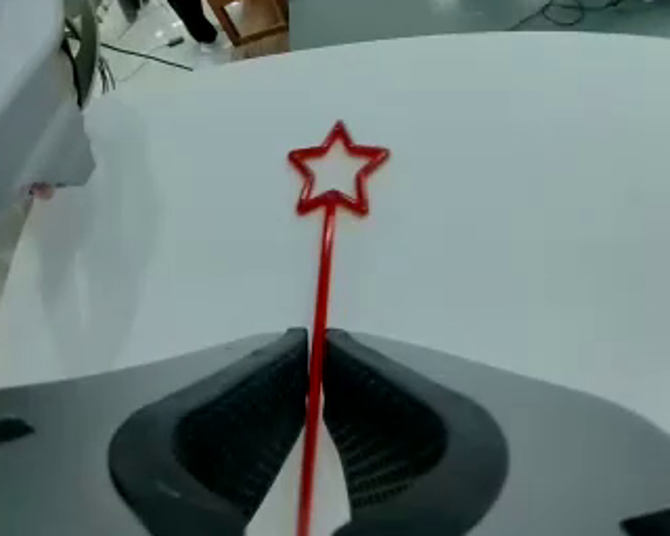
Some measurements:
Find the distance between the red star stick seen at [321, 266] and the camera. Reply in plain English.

The depth of the red star stick seen at [321, 266] is 12.7 cm.

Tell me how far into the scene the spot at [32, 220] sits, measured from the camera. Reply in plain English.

The distance between the lens and the spot at [32, 220] is 17.0 cm.

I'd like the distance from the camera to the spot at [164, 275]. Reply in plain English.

The spot at [164, 275] has a depth from the camera of 14.0 cm.

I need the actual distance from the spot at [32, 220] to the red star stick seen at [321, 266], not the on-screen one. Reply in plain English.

The Euclidean distance from the spot at [32, 220] to the red star stick seen at [321, 266] measures 21.2 cm.

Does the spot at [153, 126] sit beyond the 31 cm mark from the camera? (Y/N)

N

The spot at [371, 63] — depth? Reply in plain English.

The spot at [371, 63] appears at a camera distance of 14.1 cm.

